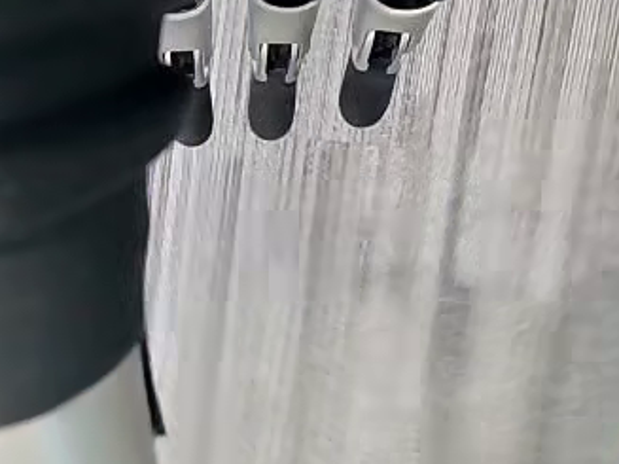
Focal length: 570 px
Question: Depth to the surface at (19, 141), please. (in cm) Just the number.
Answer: 4.6

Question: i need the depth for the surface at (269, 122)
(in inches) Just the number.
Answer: 7.9

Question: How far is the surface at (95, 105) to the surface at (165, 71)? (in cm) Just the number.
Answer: 1.2

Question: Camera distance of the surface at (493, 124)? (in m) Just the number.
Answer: 0.539

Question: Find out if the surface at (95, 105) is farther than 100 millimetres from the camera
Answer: no

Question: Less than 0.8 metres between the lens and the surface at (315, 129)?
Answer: yes

